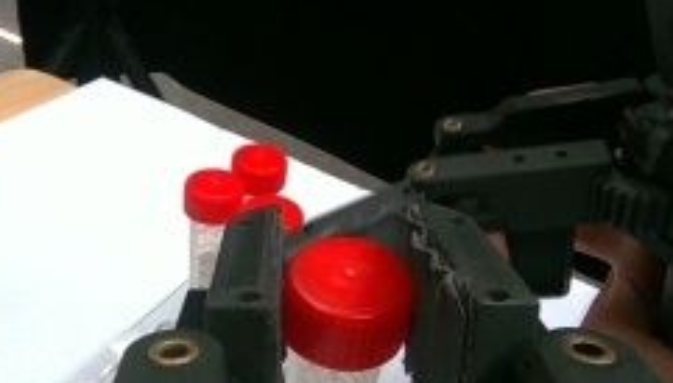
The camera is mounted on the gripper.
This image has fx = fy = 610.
- What distance separates pixel column 219, row 110 from the camera? Roughly is fine.
- Maybe 139 centimetres.
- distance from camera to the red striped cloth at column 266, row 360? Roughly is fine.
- I'd need a view that shows the red striped cloth, and this one doesn't.
